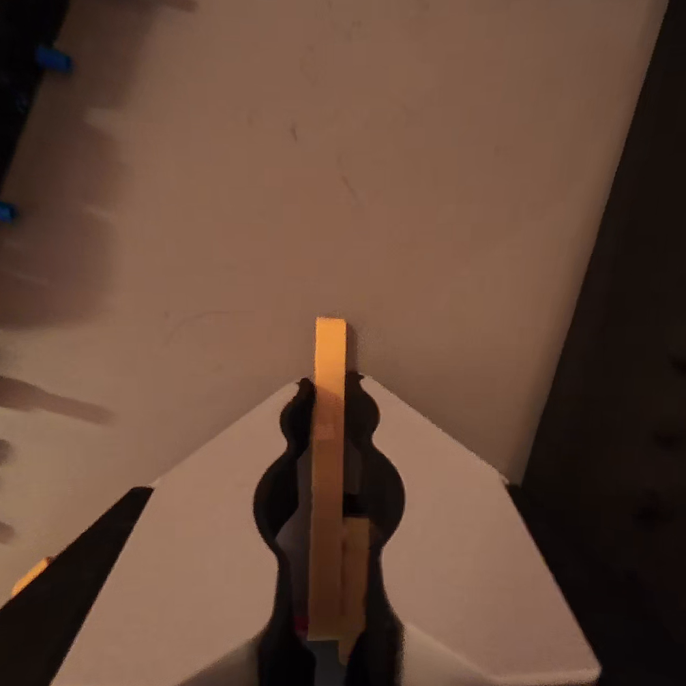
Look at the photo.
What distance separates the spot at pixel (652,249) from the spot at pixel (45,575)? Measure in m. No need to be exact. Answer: 0.17 m
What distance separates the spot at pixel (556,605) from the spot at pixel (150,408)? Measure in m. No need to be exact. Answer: 0.12 m
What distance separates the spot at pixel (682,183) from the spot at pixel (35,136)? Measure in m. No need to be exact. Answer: 0.19 m
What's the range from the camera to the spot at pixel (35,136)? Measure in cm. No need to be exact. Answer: 17 cm
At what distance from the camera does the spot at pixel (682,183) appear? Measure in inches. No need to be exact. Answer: 7 in
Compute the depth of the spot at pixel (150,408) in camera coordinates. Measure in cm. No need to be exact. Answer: 15 cm
